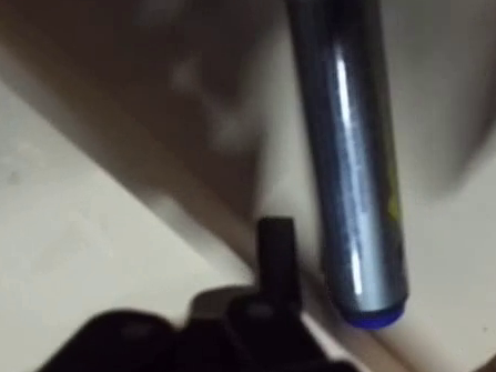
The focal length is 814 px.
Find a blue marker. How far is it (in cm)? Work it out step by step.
Position in the image: (350, 110)
Edges: (293, 55), (384, 45)
Apparent size = √((384 - 293)² + (55 - 45)²) = 92 px
Real size ≈ 1.8 cm
Depth = focal length × real size / apparent size = 814 × 1.8 / 92 = 15.9 cm
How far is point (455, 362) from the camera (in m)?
0.226
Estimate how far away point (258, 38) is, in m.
0.168
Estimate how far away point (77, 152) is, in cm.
17.3
